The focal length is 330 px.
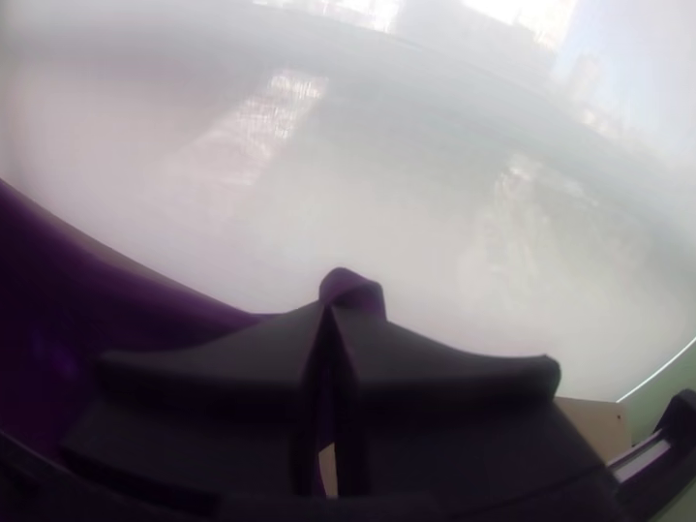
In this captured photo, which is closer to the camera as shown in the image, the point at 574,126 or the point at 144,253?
the point at 574,126

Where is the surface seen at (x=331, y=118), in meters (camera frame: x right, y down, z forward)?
(-0.013, -0.118, 0.259)

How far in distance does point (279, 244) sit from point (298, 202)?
0.045 meters

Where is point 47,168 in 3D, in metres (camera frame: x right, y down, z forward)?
(-0.392, -0.107, 0.288)

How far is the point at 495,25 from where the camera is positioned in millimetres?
184

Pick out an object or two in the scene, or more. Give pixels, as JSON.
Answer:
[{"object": "shirt", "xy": [39, 280]}]

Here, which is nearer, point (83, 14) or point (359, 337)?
point (359, 337)

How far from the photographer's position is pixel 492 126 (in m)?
0.236

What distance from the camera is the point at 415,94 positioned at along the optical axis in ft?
0.764

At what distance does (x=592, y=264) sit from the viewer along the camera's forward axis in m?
0.296

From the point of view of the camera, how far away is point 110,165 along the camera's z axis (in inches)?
12.15

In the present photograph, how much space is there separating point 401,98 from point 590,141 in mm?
175

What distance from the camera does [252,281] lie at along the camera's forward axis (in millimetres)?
277

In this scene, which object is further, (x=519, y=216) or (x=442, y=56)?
(x=519, y=216)

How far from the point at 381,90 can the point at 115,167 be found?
311mm

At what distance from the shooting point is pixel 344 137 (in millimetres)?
267

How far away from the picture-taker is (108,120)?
0.955ft

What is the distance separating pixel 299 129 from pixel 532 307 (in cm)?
32.0
